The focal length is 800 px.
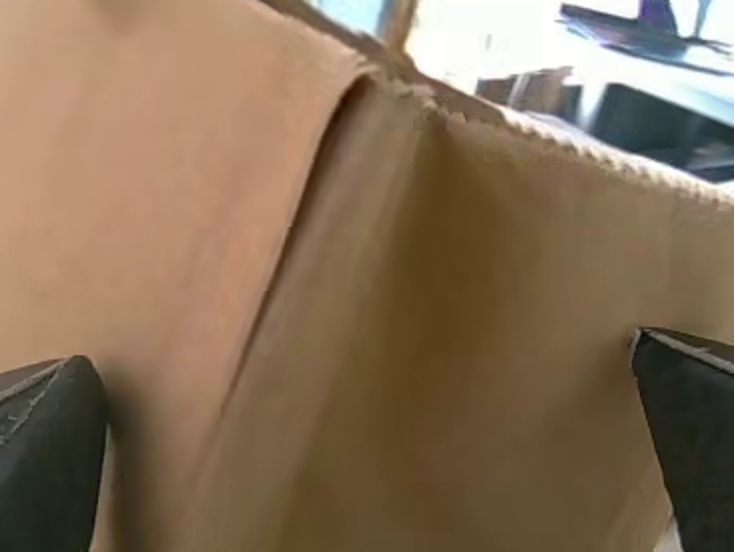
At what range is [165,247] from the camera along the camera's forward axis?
0.089 m

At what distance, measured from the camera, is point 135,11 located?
0.100 metres

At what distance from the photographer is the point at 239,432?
8.1 centimetres

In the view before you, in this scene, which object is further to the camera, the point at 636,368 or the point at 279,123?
the point at 636,368

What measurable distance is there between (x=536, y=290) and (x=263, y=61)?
0.135 ft

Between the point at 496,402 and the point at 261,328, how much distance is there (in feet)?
0.123

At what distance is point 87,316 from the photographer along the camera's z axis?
0.337 feet

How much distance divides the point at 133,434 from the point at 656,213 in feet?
0.217

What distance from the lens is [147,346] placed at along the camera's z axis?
3.55 inches

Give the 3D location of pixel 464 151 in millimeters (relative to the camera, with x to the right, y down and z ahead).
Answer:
(10, -13, 85)

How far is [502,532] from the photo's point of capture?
0.108m

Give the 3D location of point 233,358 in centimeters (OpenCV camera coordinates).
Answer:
(-1.3, 0.8, 7.8)

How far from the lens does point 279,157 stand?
0.077 metres

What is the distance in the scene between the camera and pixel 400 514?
0.345 feet

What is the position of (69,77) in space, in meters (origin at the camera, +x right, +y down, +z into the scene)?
(-0.042, -0.028, 0.111)

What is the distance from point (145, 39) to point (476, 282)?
0.050 m

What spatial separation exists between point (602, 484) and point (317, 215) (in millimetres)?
58

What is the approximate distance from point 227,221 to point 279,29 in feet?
0.064

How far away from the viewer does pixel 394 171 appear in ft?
0.257

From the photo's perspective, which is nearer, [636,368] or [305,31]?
[305,31]
